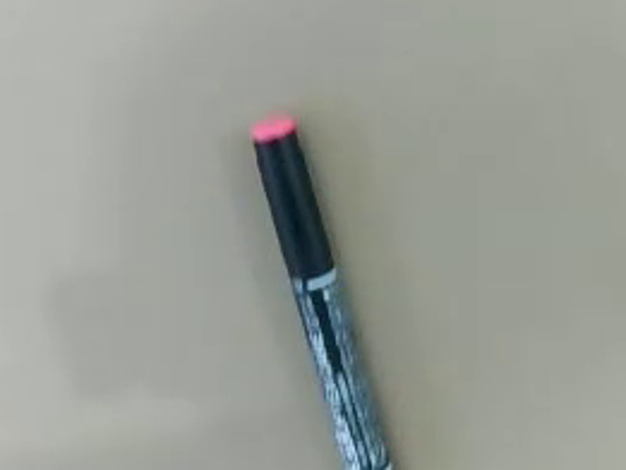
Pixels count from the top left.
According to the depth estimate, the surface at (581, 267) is 0.19 m from the camera.
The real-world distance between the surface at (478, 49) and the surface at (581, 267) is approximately 0.05 m.
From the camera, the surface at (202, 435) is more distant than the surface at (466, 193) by 0.03 m.
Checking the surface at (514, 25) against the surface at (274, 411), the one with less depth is the surface at (514, 25).
